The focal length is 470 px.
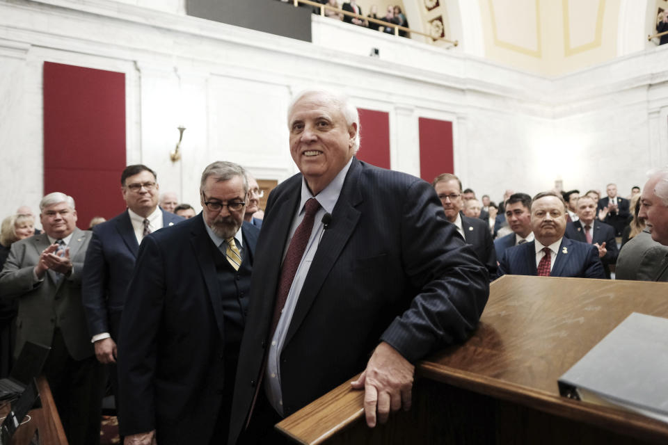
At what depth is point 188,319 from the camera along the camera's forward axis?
198cm

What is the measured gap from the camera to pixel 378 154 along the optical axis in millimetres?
11062

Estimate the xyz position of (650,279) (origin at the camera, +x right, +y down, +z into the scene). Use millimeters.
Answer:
(1671, 303, 2467)

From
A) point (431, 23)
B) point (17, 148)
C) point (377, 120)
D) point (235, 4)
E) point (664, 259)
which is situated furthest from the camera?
point (431, 23)

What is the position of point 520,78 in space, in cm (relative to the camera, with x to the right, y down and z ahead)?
(548, -425, 1374)

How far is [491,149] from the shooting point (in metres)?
13.1

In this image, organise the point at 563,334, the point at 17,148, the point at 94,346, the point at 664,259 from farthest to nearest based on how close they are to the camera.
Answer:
the point at 17,148 → the point at 94,346 → the point at 664,259 → the point at 563,334

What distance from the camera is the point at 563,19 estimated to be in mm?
14531

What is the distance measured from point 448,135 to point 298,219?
11264mm

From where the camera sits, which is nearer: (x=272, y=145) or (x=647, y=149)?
(x=272, y=145)

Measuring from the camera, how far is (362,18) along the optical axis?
11.4m

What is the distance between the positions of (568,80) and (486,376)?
51.1 ft

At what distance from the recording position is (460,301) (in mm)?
1182

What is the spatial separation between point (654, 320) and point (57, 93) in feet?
28.6

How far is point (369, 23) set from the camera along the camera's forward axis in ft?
40.9

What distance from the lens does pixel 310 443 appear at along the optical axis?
88 cm

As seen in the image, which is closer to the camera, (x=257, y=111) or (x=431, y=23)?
(x=257, y=111)

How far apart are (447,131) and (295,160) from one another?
1123 centimetres

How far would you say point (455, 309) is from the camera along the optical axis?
3.80 feet

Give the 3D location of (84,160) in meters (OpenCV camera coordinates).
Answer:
(-4.14, -1.03, 7.76)

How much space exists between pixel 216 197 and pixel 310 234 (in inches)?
31.4

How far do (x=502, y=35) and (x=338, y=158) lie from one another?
14.2m

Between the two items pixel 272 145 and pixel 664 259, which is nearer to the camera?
pixel 664 259
